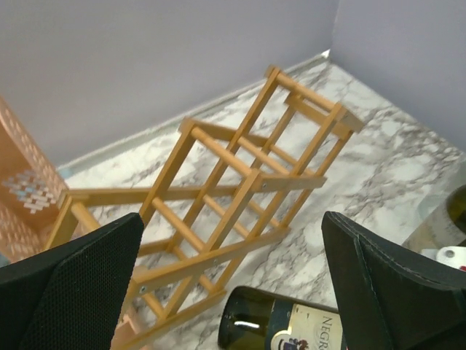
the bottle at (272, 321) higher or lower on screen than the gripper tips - Lower.
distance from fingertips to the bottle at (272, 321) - 195mm.
